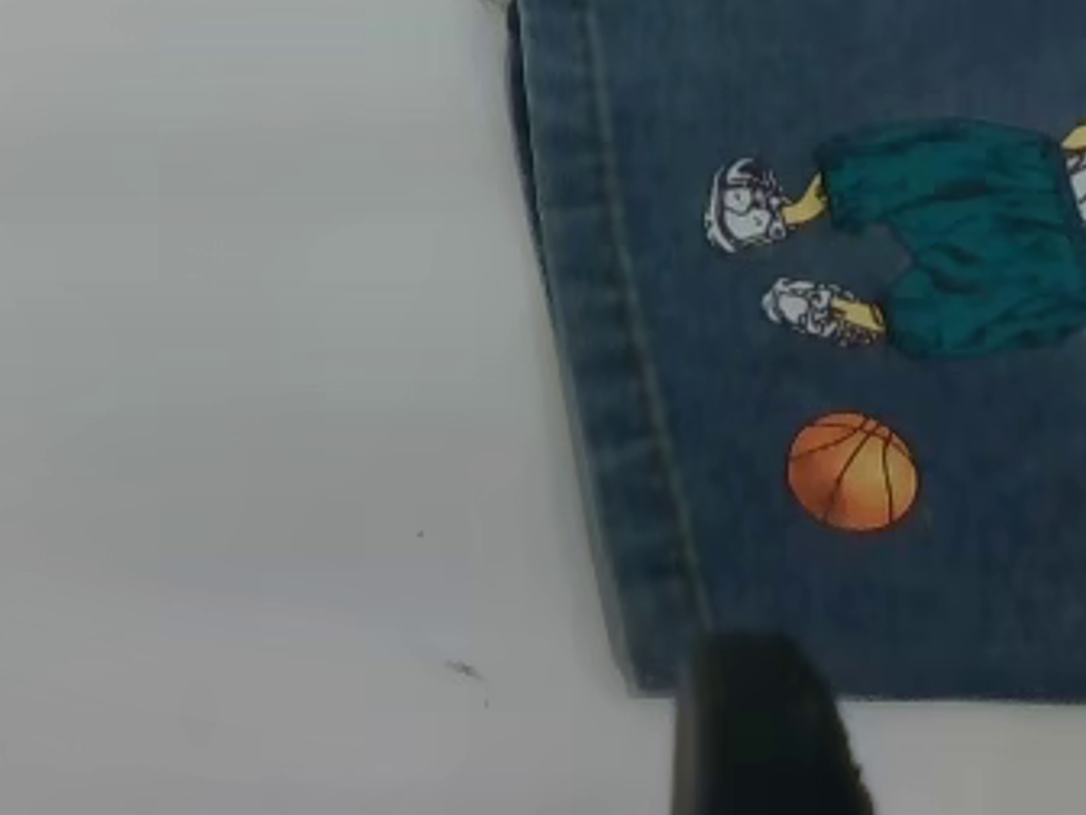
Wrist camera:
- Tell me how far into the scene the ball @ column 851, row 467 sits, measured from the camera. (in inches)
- 17.0 inches
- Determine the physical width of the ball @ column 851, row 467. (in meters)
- 0.027 meters
